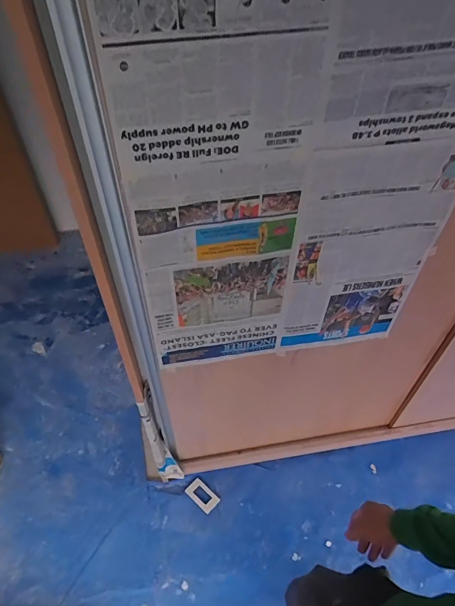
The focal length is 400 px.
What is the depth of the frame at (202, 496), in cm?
149.6
